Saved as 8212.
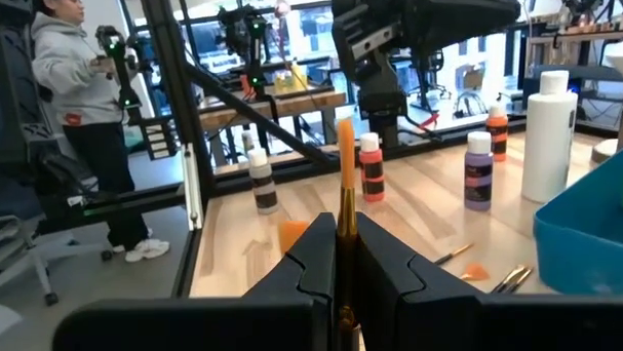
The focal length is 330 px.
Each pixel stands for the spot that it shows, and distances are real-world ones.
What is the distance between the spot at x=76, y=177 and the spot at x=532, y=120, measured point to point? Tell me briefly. That's roughly 0.70m.
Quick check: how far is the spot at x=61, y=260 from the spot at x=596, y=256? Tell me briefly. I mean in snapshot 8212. Approximately 2.67m.
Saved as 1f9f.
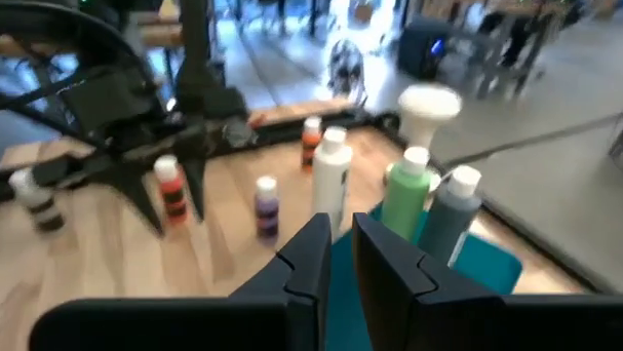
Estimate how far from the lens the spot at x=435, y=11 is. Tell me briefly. About 3.45m.
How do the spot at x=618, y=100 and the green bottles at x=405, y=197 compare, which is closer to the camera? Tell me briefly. Going with the green bottles at x=405, y=197.
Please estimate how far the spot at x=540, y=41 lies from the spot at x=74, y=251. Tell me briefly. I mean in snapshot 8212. About 4.43m, straight-line.
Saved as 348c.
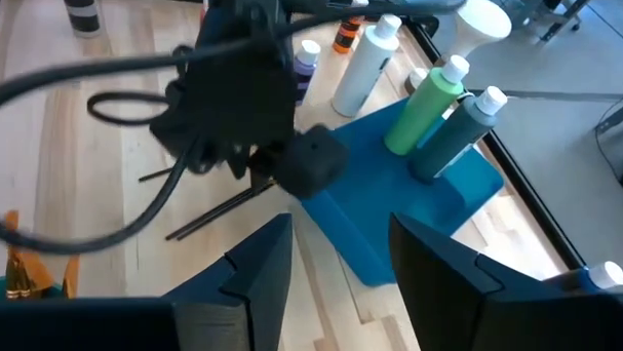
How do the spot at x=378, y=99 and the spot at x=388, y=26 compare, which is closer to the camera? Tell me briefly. The spot at x=388, y=26 is closer.
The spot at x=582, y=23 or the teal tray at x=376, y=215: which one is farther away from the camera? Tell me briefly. The spot at x=582, y=23.
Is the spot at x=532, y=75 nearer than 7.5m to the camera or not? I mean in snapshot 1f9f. Yes.
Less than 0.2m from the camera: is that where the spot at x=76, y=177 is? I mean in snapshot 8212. No.
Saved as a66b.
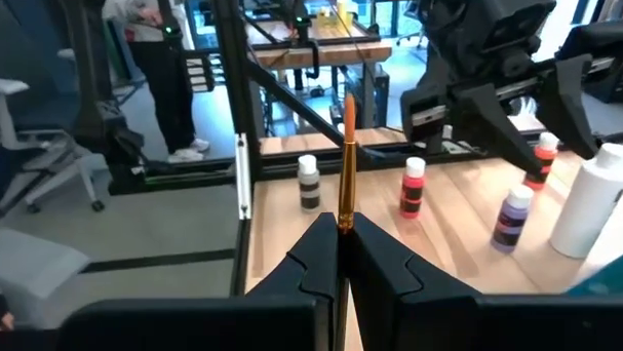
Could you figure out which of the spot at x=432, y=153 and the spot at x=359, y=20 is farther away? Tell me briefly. My answer is the spot at x=359, y=20.
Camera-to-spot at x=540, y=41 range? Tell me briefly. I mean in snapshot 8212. Approximately 3.34m.
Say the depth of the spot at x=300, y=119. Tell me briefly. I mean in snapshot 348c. Roughly 0.50m from the viewpoint.
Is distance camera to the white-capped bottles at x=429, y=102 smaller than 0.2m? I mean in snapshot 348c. No.
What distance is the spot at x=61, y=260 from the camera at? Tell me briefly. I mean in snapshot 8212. Looks like 2.14m.
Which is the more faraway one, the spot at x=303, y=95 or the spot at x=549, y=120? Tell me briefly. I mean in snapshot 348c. The spot at x=549, y=120 is the farther one.
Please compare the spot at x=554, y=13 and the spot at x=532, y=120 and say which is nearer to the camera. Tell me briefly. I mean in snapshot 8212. The spot at x=532, y=120.
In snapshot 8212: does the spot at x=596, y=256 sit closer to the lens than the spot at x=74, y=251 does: Yes.
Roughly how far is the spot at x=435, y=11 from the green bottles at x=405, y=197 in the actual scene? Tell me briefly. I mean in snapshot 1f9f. Close to 3.72m.
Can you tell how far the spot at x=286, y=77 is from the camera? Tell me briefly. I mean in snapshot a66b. 3.11m or so.
